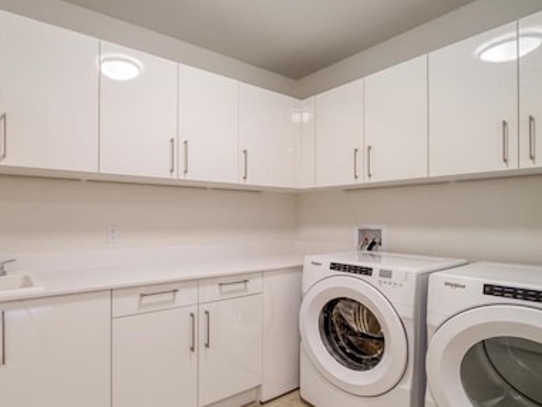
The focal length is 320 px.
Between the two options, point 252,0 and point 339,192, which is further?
point 339,192

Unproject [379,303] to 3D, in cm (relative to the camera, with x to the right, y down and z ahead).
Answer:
(50, 51, 174)

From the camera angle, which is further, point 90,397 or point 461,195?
point 461,195

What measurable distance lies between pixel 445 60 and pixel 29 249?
2488 millimetres

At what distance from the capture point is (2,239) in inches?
57.5

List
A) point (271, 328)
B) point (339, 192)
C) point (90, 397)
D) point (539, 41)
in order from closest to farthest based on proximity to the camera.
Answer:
1. point (90, 397)
2. point (539, 41)
3. point (271, 328)
4. point (339, 192)

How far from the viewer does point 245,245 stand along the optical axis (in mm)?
2670

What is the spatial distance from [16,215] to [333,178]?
2035 millimetres

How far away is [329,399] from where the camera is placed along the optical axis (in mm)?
1947

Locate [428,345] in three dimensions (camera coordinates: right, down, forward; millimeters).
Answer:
(652, 625, 1558)

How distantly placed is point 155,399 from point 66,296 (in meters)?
0.72

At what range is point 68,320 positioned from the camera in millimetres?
1216

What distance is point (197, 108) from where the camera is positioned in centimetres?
199

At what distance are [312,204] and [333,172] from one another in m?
0.62

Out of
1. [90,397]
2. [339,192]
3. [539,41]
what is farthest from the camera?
[339,192]

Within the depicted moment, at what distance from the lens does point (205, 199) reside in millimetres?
2433

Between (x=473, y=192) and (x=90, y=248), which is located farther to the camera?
(x=473, y=192)

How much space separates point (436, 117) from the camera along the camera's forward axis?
202 cm

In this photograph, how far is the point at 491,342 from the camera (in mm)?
1610

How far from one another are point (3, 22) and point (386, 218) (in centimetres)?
252

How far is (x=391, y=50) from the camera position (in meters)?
2.61

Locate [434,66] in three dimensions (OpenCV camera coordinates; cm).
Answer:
(83, -73, 203)

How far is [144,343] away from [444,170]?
5.97 feet
